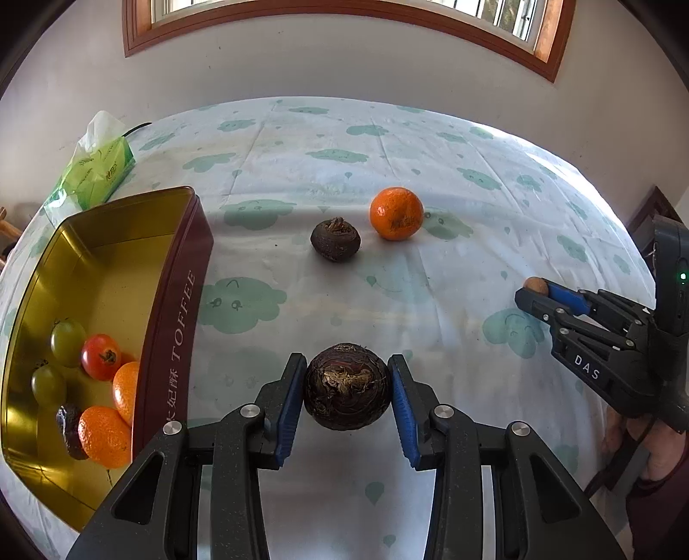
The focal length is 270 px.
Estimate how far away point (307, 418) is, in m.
0.133
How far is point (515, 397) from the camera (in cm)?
14.6
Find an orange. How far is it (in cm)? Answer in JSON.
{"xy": [395, 214], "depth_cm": 18.8}
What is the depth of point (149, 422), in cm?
8.4
